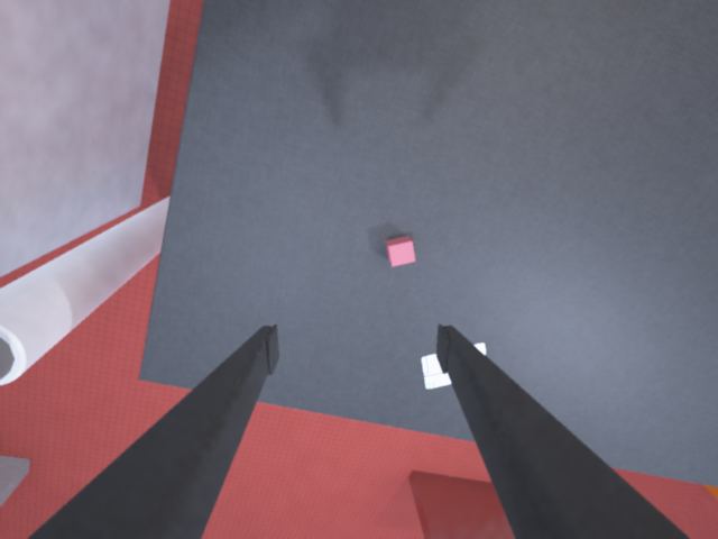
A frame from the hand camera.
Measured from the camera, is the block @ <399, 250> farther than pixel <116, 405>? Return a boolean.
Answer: false
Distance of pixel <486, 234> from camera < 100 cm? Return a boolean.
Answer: true
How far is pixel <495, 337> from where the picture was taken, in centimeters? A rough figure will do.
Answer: Relative to the camera, pixel <495, 337> sits at a depth of 49 cm.
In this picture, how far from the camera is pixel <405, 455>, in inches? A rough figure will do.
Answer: The camera sees pixel <405, 455> at a depth of 58 in.
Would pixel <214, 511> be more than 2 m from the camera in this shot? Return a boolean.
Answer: false
